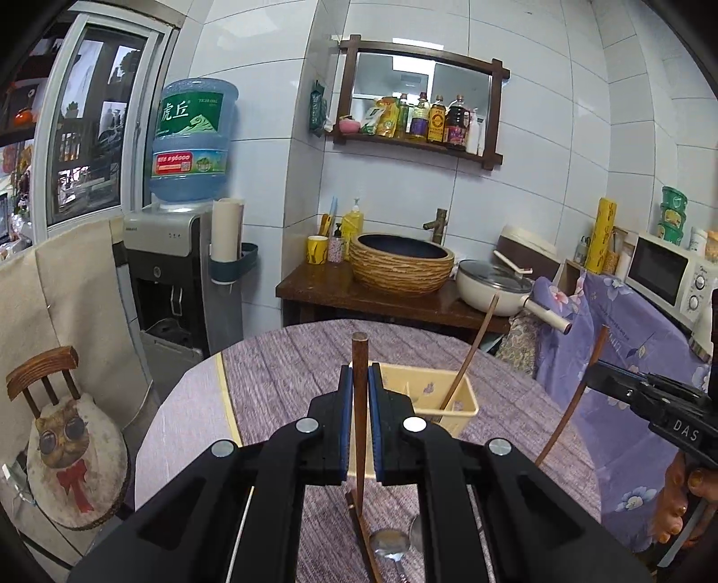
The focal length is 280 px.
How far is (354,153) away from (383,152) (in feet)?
0.419

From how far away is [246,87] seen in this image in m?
0.651

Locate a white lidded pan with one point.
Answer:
(492,287)

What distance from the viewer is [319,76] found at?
0.763m

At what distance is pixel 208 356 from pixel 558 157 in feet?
5.554

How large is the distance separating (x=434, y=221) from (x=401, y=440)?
1094 millimetres

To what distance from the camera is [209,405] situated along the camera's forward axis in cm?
37.7

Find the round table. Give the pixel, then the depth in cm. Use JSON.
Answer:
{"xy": [287, 368], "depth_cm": 50.5}

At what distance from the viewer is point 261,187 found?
0.798 meters

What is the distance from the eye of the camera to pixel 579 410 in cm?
73.0

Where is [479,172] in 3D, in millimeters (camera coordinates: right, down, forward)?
(532, -573, 1041)

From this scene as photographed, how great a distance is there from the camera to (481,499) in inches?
2.16

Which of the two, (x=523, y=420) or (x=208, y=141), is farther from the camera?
(x=208, y=141)

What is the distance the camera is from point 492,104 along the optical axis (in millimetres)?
870

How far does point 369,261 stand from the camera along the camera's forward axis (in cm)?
85.7

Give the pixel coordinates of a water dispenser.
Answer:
(175,269)

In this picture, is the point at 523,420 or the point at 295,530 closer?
the point at 295,530

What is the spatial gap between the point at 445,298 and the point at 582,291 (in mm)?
696

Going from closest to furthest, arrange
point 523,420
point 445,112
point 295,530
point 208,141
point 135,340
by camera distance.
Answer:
1. point 295,530
2. point 523,420
3. point 208,141
4. point 135,340
5. point 445,112

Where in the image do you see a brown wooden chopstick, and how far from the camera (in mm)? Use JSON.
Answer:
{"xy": [359, 348], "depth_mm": 113}

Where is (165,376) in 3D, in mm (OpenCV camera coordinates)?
(-715, 277, 802)

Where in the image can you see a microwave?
[669, 271]

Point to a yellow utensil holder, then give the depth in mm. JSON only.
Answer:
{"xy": [467, 406], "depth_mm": 274}
